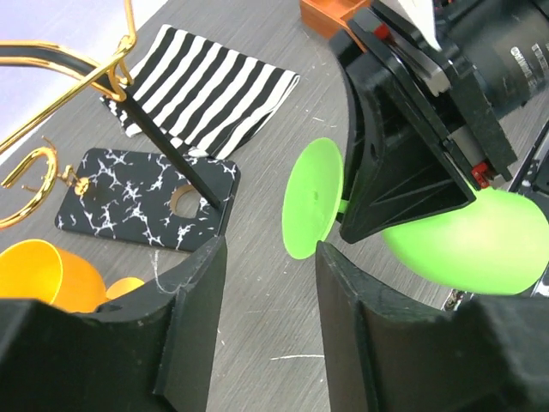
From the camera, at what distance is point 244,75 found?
55.4 centimetres

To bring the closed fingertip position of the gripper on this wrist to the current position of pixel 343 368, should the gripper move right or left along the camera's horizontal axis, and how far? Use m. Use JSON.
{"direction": "right", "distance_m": 0.021}

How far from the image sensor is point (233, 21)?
2.044 feet

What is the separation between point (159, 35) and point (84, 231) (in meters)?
0.375

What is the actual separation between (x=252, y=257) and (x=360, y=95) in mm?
324

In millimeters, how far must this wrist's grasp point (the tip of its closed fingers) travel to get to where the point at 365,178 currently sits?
67

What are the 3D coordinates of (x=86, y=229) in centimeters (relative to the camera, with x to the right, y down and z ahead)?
(-27.1, 3.2, 48.0)

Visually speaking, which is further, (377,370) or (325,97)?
(325,97)

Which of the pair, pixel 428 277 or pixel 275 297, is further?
pixel 275 297

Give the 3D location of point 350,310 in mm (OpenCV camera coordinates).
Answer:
(19, 25, 82)

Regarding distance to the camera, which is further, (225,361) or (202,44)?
(202,44)

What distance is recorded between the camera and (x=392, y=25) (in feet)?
0.452

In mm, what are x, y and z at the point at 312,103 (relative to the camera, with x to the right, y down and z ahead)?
(58, -160, 517)

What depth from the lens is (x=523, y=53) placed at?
5.18 inches

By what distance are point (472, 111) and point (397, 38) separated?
0.042 metres

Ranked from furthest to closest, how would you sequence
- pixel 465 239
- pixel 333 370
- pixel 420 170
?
pixel 465 239
pixel 420 170
pixel 333 370

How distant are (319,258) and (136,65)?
614 mm

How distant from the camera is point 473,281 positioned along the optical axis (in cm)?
21.5

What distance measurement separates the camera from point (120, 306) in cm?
7.3

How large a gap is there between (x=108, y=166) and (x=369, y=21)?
47.6 centimetres

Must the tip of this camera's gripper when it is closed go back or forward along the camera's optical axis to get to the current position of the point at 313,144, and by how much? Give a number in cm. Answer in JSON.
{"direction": "forward", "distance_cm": 6.5}

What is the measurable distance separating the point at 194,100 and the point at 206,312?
503 mm

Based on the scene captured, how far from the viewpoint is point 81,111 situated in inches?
23.74

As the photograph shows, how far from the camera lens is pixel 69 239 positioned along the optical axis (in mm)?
500

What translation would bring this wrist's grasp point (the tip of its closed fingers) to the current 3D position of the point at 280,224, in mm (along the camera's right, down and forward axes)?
(9, 6, 301)

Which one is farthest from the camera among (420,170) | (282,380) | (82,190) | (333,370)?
(82,190)

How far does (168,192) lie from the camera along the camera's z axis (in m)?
0.478
